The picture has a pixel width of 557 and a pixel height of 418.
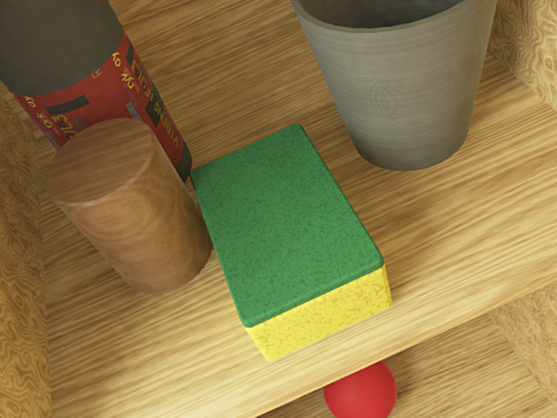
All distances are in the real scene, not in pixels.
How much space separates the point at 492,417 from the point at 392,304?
319 mm

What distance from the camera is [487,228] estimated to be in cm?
26.1

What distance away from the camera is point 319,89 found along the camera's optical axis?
1.163ft

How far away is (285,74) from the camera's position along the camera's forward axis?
0.373 m

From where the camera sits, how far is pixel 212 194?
265 millimetres

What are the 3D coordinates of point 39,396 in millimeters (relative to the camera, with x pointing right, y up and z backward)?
(-111, -87, -255)

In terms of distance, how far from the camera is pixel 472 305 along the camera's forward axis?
0.240m

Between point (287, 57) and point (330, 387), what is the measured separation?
0.944 feet

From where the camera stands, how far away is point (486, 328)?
1.797 ft

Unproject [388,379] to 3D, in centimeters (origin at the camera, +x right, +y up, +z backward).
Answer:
(9.7, -15.0, -48.9)

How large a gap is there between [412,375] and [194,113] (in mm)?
337

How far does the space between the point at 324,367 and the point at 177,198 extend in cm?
10.1

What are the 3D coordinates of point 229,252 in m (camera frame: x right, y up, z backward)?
(-0.021, -0.019, -0.240)

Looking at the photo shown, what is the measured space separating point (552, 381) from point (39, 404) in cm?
40.7

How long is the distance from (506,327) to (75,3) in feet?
1.504

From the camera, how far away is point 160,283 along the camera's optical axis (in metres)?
0.277

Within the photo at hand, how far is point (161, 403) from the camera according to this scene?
0.248 m

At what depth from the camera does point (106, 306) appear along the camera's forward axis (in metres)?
0.290
